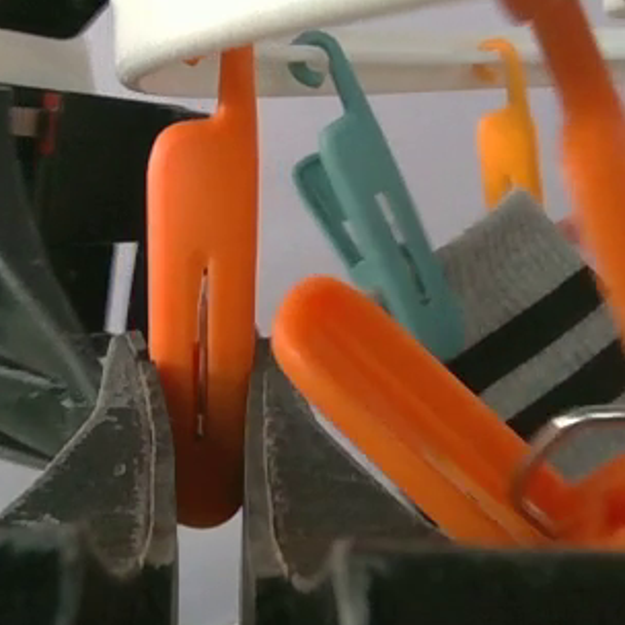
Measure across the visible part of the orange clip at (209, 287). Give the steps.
Actual span ≈ 1.5 cm
Endpoints: (149, 287), (253, 287)
Span in the image = 253 - 149 = 104 px
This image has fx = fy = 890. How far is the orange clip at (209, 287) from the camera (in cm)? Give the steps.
Distance = focal length × actual span / span in the image = 890 × 1.5 / 104 = 12.8 cm
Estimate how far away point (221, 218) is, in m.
0.121
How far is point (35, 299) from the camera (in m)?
0.236
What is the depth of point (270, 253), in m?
0.793
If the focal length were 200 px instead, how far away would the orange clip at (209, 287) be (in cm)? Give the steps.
Distance = focal length × actual span / span in the image = 200 × 1.5 / 104 = 2.9 cm
